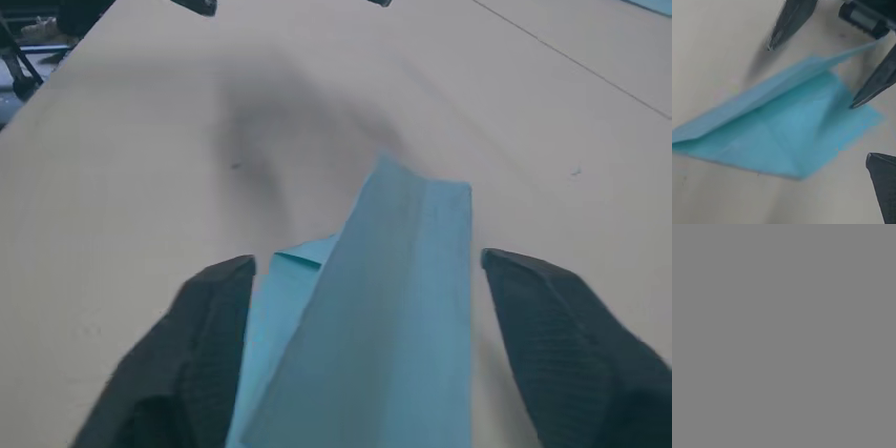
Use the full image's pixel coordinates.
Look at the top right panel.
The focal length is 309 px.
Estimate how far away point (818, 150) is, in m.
0.201
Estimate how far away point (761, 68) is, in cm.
22.7
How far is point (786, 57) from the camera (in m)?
0.235
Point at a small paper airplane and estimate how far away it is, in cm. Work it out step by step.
Position in the image: (777, 119)
Endpoints: (752, 88), (801, 179)
Apparent span = √((801 − 752)² + (179 − 88)²) = 103 px
Physical span ≈ 7.1 cm
Distance from the camera = focal length × physical span / apparent span = 309 × 7.1 / 103 = 21.3 cm
